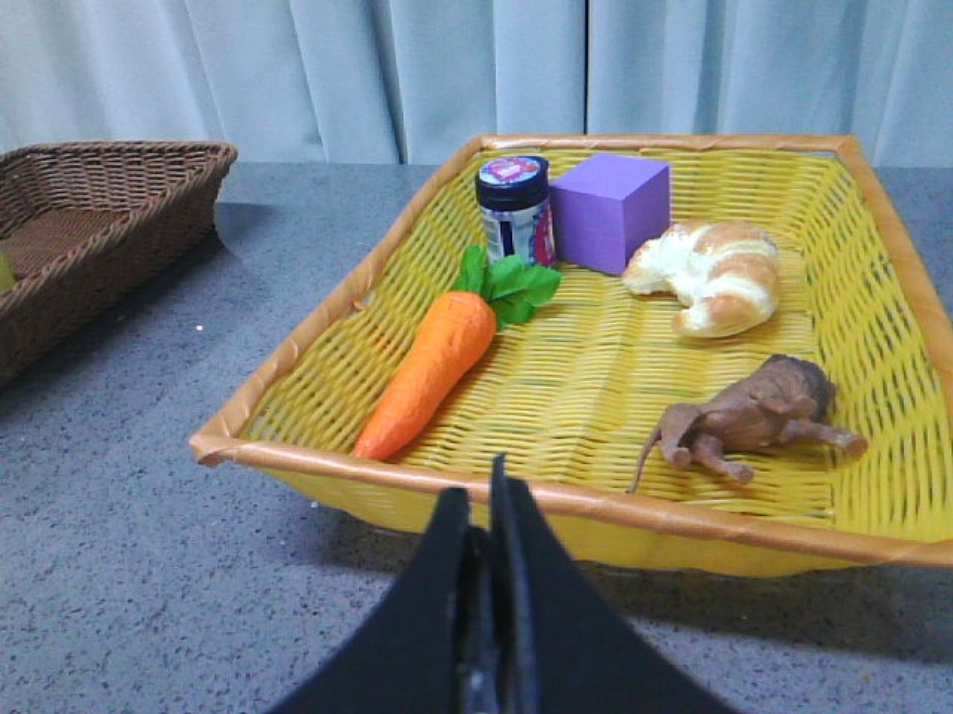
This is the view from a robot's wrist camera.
Operator: If the items were listed from top to bottom as they appear in the image, would the purple block at x=611, y=201 come after the brown toy animal?
A: yes
B: no
Robot: B
Operator: The brown toy animal is not as close as the toy carrot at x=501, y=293 to which side edge of the photo, left or right?
A: right
B: left
Robot: B
Operator: If a cloth is pulled across the picture starting from the right edge, which gets covered first: the purple block at x=611, y=201 or the brown toy animal?
A: the purple block
B: the brown toy animal
Robot: B
Operator: With the camera turning rightward, would whatever is at the centre of the current view leave the shot earlier or later than the croissant?
A: later
B: earlier
Robot: B
